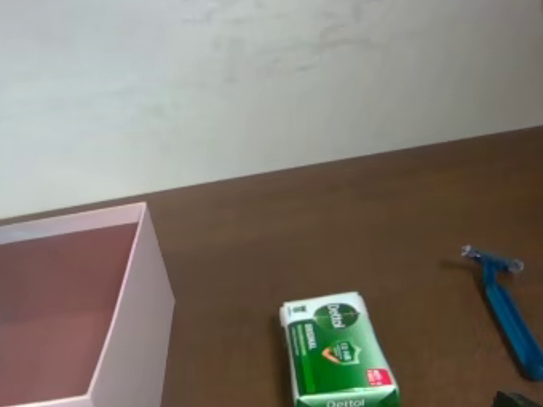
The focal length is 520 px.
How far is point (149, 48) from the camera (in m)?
0.564
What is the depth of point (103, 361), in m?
0.239
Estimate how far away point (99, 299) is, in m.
0.429
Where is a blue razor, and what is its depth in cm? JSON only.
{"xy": [534, 364], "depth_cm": 29.4}
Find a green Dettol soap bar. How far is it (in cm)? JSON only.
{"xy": [342, 379], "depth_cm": 28.9}
